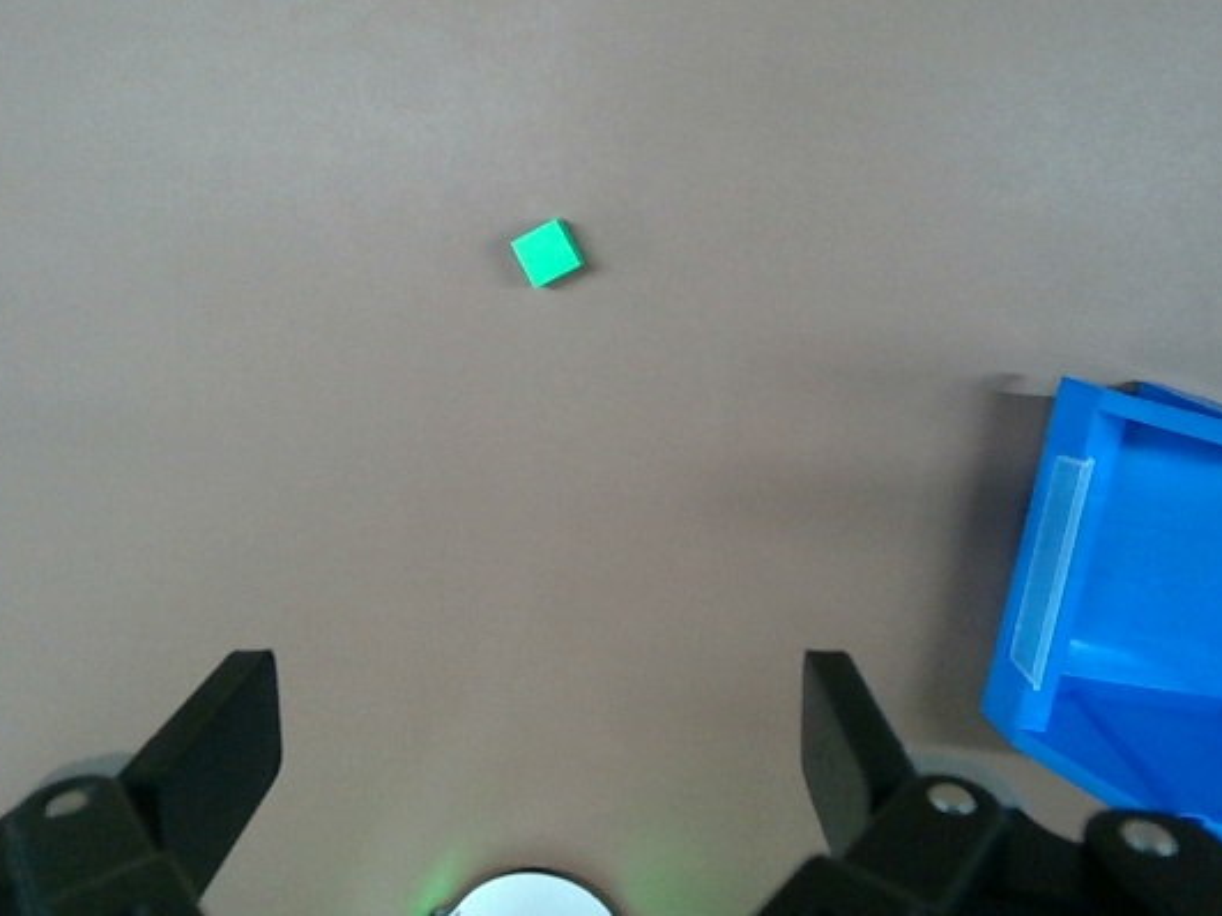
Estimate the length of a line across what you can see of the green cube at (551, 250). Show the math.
Actual size ≈ 4.0 cm
Opposite edges: (521, 266), (574, 239)
Size in pixels = √((574 − 521)² + (266 − 239)²) = 59 px
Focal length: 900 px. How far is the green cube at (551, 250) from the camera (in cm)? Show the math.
Depth = focal length × actual size ÷ size in pixels = 900 × 4.0 ÷ 59 = 61.0 cm
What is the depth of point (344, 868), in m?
0.722
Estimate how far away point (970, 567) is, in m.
0.638
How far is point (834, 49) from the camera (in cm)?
58.4
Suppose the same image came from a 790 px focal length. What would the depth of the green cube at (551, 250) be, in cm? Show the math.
Depth = focal length × actual size ÷ size in pixels = 790 × 4.0 ÷ 59 = 53.6 cm
